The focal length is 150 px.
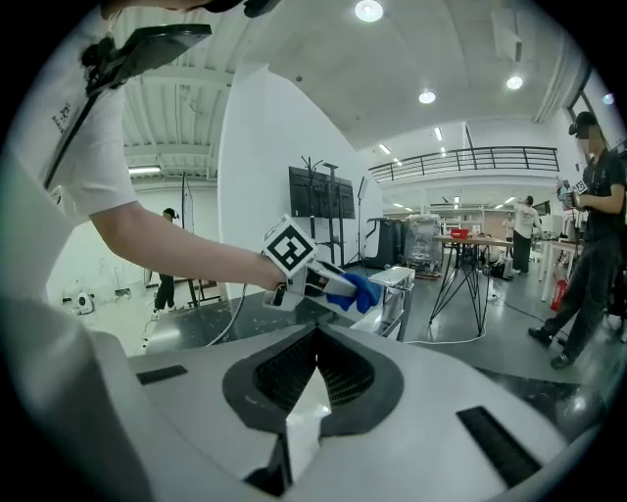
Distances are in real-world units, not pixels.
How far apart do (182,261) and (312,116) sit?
296.9cm

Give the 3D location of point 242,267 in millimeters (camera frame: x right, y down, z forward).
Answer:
(-120, 25, 222)

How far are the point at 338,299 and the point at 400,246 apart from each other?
9.572ft

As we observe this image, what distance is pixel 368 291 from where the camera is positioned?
264 mm

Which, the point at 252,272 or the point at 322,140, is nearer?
the point at 252,272

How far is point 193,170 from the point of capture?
261.5cm

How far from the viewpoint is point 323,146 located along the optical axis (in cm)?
219.6

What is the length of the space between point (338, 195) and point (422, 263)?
1.750 m

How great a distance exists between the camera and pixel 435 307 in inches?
40.71

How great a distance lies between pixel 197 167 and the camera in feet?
8.270

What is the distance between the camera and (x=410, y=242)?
7.286ft

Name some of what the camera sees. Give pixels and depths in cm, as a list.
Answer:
- cloth (360, 291): 26.9 cm
- faucet (404, 285): 19.4 cm

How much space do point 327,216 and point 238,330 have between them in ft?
6.203

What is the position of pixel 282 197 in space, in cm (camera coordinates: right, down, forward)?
(-42.4, -66.4, 172.6)

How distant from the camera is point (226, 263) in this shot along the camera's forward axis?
0.693ft

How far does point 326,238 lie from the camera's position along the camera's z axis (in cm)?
225.4

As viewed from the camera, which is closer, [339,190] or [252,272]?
[252,272]

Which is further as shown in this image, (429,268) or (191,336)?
(429,268)
